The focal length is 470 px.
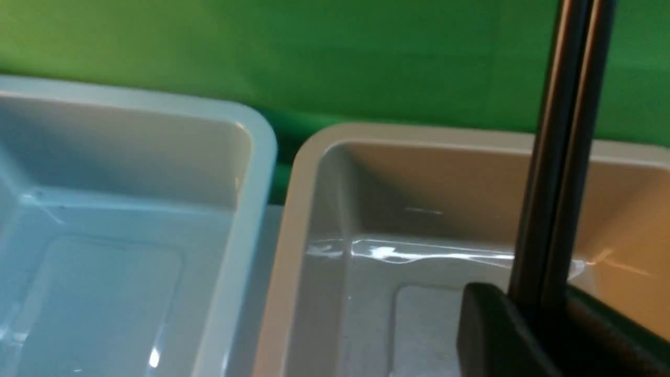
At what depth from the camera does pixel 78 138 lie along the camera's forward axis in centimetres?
28.6

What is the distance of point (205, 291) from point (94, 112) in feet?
0.407

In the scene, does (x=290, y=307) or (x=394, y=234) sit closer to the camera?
(x=290, y=307)

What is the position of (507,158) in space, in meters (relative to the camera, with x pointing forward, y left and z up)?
(0.247, -0.084, 0.020)

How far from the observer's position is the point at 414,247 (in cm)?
31.3

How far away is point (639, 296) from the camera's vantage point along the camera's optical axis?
0.276 meters

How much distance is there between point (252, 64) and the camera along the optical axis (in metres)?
0.243

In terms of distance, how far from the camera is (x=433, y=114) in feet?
0.842

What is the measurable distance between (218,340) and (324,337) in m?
0.078

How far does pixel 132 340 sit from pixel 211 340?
0.113 metres

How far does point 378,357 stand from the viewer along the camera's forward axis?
28.2 centimetres

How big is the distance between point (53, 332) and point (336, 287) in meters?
0.178

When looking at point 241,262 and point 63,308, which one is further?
point 63,308

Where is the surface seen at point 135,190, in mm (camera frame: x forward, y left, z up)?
(323, 142, 4)

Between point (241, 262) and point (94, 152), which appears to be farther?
point (94, 152)

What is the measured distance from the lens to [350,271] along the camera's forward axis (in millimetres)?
306

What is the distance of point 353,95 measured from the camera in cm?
25.3

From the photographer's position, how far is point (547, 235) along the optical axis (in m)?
0.093

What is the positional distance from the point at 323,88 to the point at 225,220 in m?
0.124

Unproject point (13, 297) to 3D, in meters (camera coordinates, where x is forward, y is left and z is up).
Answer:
(0.305, 0.213, -0.064)

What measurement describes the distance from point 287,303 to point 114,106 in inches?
5.90
